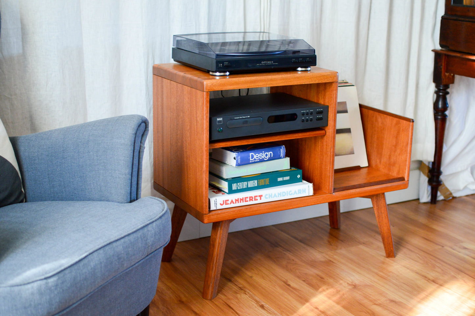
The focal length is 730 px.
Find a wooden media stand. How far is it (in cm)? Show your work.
Pixel: (299, 147)
Edges: (154, 147), (409, 162)
Span in pixels = √((409 - 154)² + (162 - 147)²) = 255 px
Real span ≈ 88.6 cm
Depth = focal length × real span / span in pixels = 730 × 88.6 / 255 = 253.6 cm
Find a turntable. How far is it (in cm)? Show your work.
Pixel: (243, 52)
Edges: (171, 50), (315, 56)
Span in pixels = √((315 - 171)² + (56 - 50)²) = 144 px
Real span ≈ 48.0 cm
Depth = focal length × real span / span in pixels = 730 × 48.0 / 144 = 243.3 cm
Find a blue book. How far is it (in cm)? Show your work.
Pixel: (249, 153)
Edges: (212, 156), (285, 150)
Span in pixels = √((285 - 212)² + (156 - 150)²) = 73 px
Real span ≈ 25.2 cm
Depth = focal length × real span / span in pixels = 730 × 25.2 / 73 = 252.0 cm
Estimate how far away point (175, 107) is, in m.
2.446
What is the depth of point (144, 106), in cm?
272.6
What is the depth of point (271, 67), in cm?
239.7
